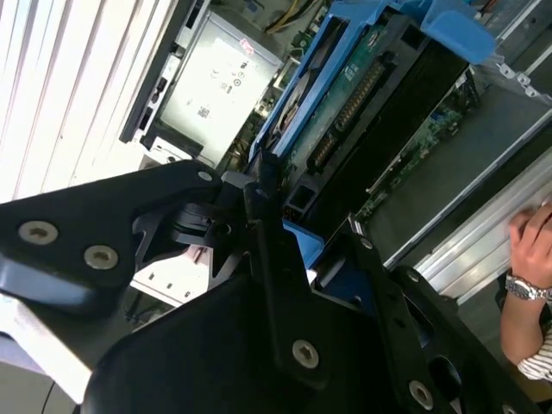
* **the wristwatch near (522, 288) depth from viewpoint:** 0.597 meters
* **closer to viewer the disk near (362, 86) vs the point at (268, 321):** the point at (268, 321)
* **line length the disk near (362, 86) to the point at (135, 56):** 0.452 meters
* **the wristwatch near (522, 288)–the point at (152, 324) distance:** 0.714 meters
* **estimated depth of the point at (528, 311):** 0.631 meters
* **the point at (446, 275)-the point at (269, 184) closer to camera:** the point at (269, 184)
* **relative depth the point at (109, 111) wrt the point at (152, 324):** 0.451 meters
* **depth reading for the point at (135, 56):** 0.474 meters
